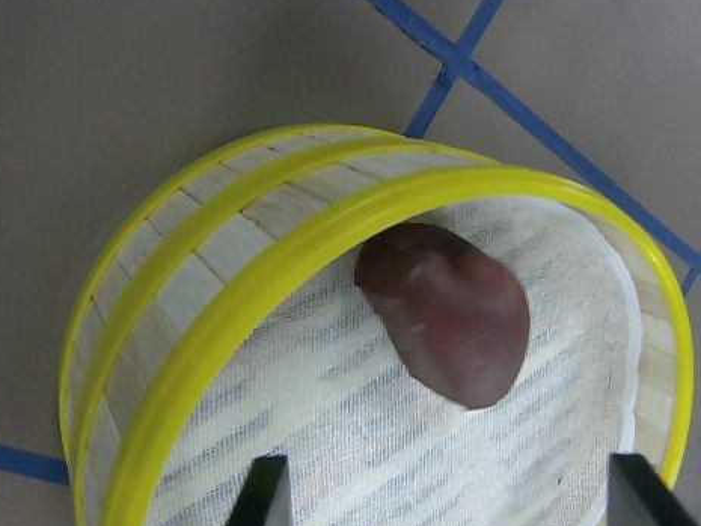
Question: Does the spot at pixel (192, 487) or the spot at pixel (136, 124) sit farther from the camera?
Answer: The spot at pixel (136, 124)

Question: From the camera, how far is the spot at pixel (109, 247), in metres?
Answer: 0.270 m

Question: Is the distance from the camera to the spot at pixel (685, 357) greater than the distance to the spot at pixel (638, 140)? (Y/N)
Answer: N

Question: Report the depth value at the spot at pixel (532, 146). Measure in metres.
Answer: 0.359 m

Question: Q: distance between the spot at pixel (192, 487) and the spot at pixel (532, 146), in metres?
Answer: 0.238 m

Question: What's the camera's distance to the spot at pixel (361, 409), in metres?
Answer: 0.245 m

